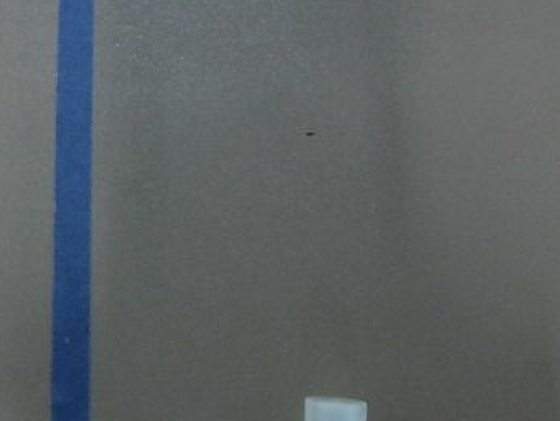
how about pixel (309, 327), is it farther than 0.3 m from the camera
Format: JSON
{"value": false}
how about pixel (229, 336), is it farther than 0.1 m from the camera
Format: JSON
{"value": true}
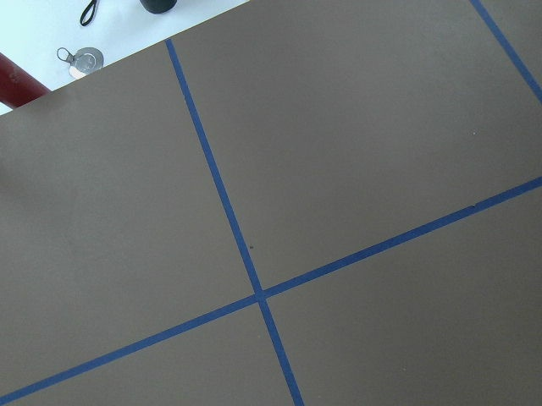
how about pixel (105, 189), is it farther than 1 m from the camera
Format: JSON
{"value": false}
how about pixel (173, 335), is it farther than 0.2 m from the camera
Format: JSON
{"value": true}
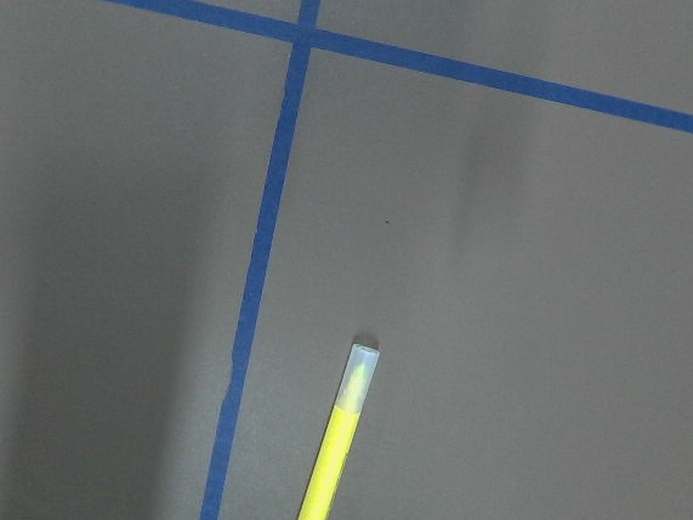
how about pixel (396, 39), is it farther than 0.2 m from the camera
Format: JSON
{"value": true}
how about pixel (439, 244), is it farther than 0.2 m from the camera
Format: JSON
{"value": true}
